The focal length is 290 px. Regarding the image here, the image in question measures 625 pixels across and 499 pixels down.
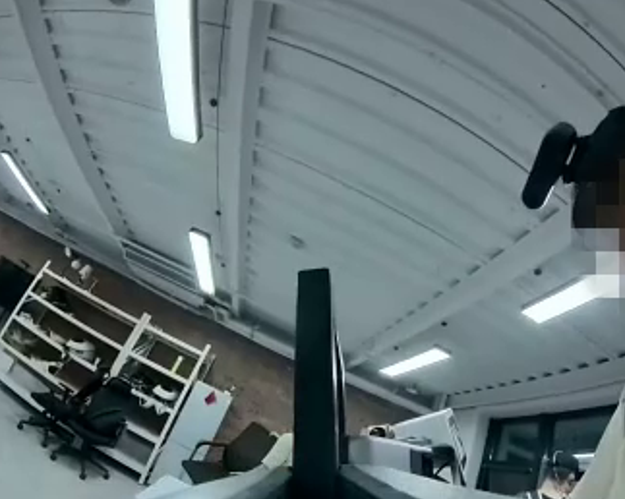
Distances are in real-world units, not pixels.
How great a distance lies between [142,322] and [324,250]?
275.4 cm

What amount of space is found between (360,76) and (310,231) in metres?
1.374

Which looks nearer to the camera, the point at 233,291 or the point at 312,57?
the point at 312,57

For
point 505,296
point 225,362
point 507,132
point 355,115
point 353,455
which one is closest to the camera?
point 353,455

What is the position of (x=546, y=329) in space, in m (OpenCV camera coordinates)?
(2.193, 0.632, 2.236)

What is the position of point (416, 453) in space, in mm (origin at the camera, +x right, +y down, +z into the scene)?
(75, 139, 164)

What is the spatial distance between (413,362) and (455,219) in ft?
5.613

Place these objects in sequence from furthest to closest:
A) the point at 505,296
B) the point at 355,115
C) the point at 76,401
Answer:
the point at 76,401
the point at 505,296
the point at 355,115

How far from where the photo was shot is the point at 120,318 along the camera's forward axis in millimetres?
3751

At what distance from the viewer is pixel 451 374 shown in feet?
11.945

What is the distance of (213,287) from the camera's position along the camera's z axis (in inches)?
134.21

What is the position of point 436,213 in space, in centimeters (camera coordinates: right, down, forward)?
(84.1, -26.7, 196.6)

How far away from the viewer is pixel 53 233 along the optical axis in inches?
172.00

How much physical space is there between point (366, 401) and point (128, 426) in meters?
3.569

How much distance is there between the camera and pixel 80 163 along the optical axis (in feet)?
9.022

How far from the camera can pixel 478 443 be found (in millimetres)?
3214

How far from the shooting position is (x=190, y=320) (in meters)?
4.382

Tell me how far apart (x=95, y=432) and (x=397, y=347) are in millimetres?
3801

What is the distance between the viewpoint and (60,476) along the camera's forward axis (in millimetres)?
1657

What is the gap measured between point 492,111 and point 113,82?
103.93 inches

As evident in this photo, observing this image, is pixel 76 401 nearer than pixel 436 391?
Yes

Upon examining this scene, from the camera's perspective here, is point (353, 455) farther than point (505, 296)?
No

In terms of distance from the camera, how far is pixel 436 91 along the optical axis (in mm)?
1426
